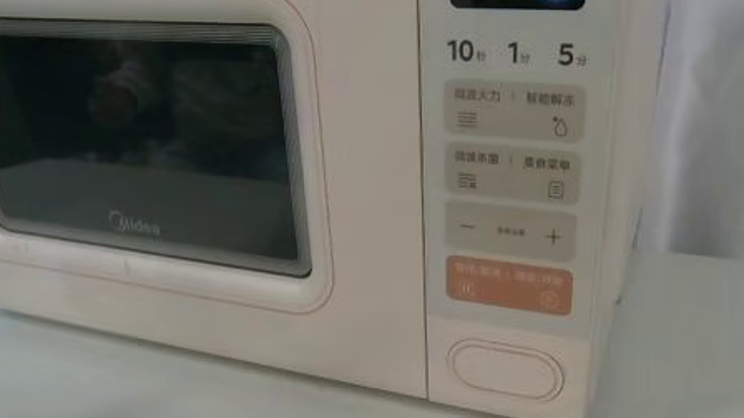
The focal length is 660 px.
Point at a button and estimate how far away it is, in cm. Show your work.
Pixel: (507, 369)
Edges: (449, 358), (563, 381)
Apparent span = sqrt((563 - 449)^2 + (381 - 358)^2) = 116 px
Real span: about 5.6 cm
Depth = focal length * real span / apparent span = 660 * 5.6 / 116 = 31.9 cm
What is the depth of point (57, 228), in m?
0.387
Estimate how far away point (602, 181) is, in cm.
26.6
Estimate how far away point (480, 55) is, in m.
0.259
